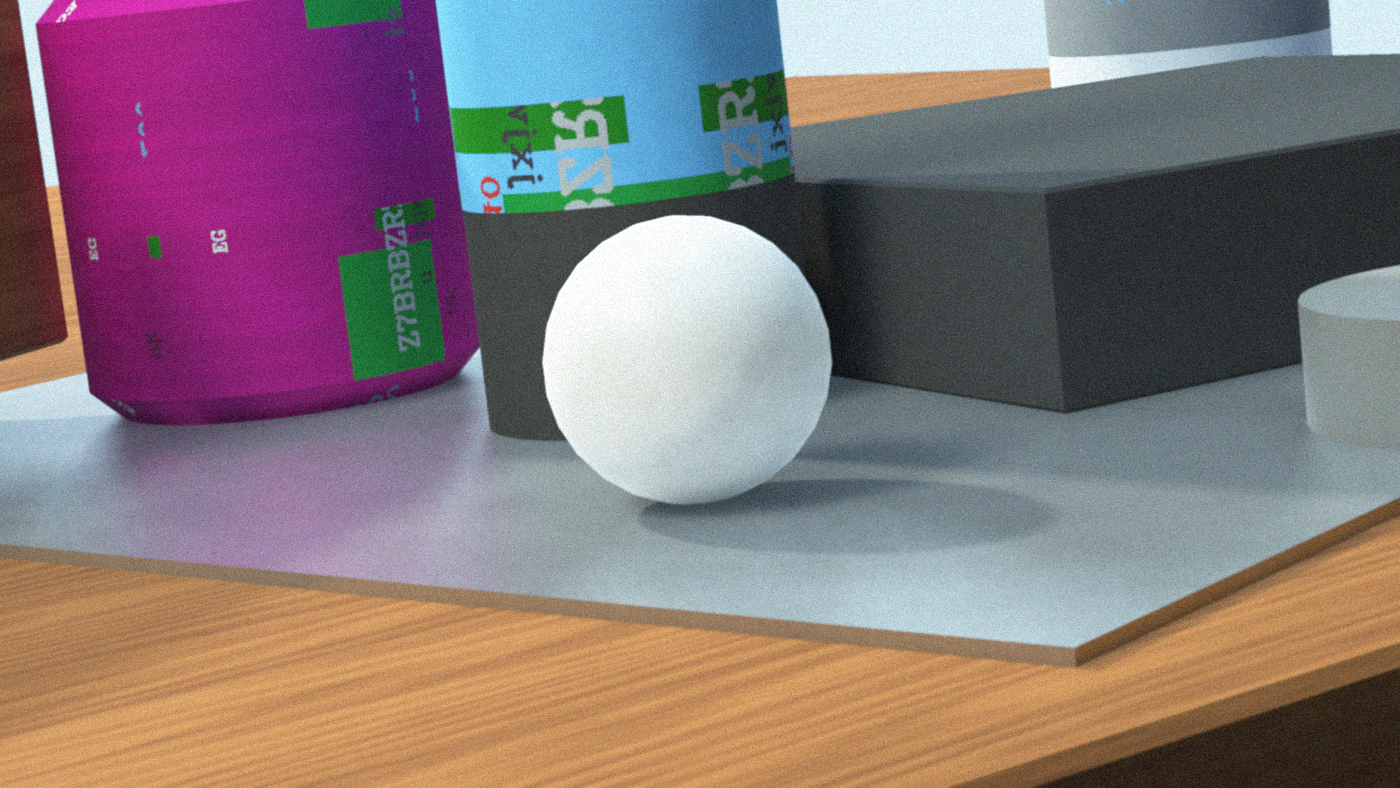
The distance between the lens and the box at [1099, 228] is 18 in.
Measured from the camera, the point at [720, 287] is 16 in away.
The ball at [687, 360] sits 16 in from the camera.
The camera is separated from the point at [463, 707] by 13 in.
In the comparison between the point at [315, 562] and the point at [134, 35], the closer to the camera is the point at [315, 562].
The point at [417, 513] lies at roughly 17 in from the camera.
